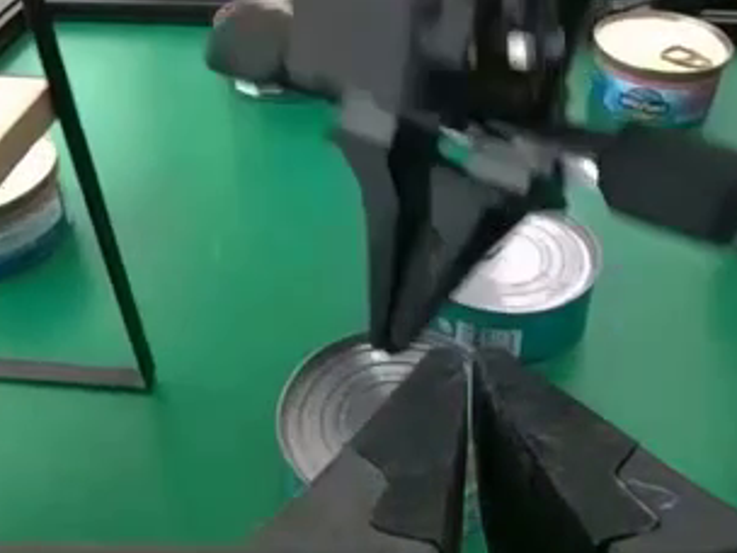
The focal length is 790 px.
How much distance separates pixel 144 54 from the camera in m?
0.58

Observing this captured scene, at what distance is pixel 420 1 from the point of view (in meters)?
0.18

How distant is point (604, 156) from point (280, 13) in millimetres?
123

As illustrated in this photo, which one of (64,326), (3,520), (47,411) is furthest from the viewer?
(64,326)

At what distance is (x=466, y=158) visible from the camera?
25.6cm

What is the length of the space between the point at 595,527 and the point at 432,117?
161 mm

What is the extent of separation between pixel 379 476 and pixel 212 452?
266mm

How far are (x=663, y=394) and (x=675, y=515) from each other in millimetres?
295

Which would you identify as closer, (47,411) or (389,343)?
(389,343)

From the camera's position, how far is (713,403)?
0.33m

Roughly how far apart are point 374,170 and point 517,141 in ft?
0.16

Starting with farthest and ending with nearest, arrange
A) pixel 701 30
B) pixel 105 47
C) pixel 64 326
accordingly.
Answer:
pixel 105 47 → pixel 701 30 → pixel 64 326

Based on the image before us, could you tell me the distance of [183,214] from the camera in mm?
437

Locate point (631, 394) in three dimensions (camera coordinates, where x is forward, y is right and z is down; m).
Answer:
(0.337, 0.114, 0.051)

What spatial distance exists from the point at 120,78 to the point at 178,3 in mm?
105

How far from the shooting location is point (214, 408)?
1.111 feet

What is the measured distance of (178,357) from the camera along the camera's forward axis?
0.36 metres

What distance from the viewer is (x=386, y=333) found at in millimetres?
275

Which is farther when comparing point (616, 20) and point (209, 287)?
point (616, 20)

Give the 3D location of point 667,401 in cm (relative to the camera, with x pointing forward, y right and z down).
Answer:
(33.2, 12.8, 5.3)

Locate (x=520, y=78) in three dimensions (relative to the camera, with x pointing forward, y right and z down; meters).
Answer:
(0.210, 0.041, -0.054)

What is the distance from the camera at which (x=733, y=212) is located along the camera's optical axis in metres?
0.20

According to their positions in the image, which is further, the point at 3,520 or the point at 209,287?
the point at 209,287
